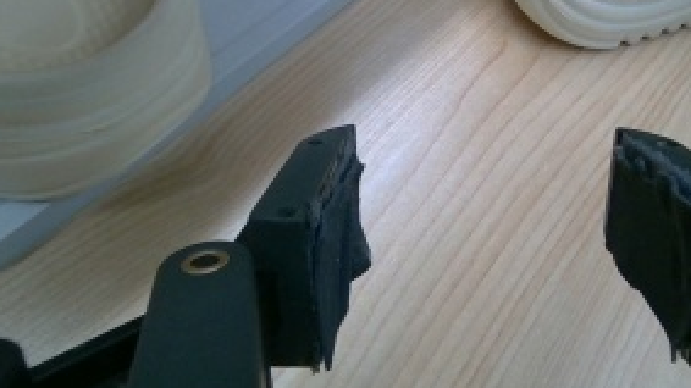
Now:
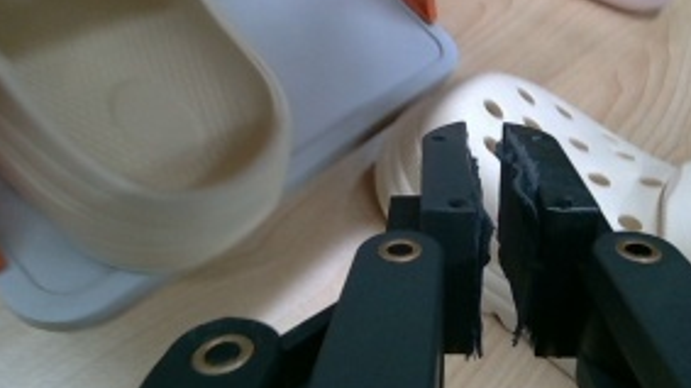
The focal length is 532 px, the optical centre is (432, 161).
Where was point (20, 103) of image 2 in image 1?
out of view
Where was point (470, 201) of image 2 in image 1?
on the gripper
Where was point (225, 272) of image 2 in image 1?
[157, 194]
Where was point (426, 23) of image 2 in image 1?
out of view
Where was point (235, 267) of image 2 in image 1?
[169, 187]
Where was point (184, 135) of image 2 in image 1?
[58, 21]
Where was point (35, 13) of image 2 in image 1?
out of view
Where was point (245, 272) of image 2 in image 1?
[182, 192]
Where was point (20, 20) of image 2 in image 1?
out of view
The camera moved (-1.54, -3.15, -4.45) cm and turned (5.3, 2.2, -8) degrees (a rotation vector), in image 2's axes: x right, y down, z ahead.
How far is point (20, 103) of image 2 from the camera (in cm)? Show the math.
In image 1: out of view, so can't triangulate
Depth ≈ 15.3 cm
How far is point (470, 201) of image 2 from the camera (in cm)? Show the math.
In image 1: it moves with the camera, so can't triangulate
Depth ≈ 7.9 cm
